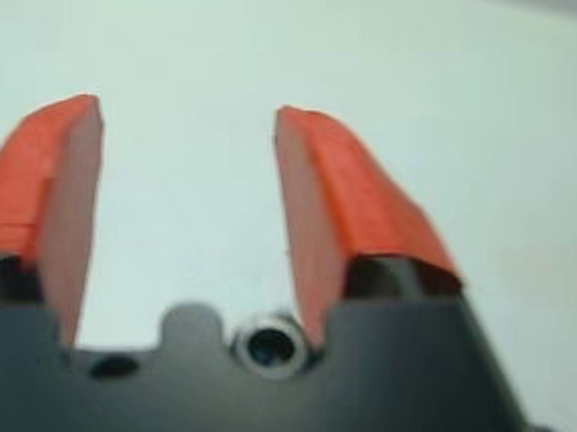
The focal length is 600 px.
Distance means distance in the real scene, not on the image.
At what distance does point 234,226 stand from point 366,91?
8.87 inches

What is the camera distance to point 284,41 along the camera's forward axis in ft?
1.882

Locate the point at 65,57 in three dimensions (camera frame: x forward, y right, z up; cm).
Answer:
(47.8, -18.5, 13.3)

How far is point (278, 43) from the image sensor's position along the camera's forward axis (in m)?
0.565

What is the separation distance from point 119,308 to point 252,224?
0.298 feet

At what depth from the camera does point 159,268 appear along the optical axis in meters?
0.270

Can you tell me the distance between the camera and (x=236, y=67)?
50.1 centimetres

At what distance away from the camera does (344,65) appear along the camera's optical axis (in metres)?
0.537

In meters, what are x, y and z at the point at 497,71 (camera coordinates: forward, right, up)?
(0.564, 0.183, 0.129)

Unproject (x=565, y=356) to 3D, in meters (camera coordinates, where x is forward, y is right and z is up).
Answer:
(0.265, 0.109, -0.055)

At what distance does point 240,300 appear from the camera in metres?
0.260

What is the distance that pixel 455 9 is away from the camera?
2.459 feet

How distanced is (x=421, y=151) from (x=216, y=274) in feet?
0.624

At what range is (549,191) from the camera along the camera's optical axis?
1.256 ft

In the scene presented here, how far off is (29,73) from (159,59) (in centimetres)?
11.1

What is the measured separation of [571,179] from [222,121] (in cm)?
22.0

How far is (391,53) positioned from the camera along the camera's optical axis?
57.5 centimetres

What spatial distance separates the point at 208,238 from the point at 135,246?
3.6 centimetres
